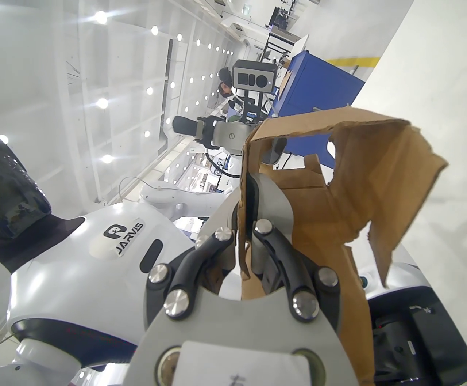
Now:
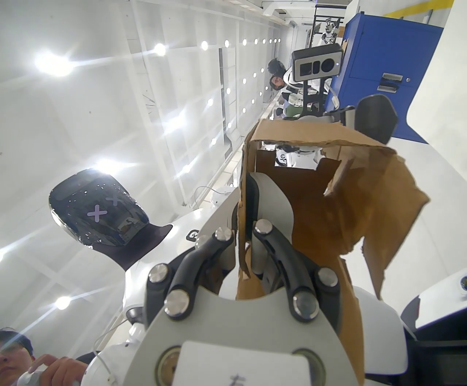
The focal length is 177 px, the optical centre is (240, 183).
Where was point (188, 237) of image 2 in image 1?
[106, 233]
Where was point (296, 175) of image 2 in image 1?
moved
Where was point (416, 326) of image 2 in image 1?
hidden
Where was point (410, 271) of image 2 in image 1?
hidden
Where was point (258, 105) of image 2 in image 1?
[201, 108]
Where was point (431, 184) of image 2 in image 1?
hidden
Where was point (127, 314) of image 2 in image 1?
[14, 329]
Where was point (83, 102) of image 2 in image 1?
out of view
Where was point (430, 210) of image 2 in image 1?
hidden
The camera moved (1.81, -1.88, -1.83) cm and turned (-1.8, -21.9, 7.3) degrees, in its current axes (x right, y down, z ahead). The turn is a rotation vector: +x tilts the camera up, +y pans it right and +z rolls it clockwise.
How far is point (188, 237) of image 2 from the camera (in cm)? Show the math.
Match in image 1: (106, 233)
Lens distortion: too large to triangulate
Estimated depth: about 37.2 cm
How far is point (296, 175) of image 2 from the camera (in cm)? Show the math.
Match in image 1: it moved, so can't triangulate
Estimated depth: about 18.1 cm
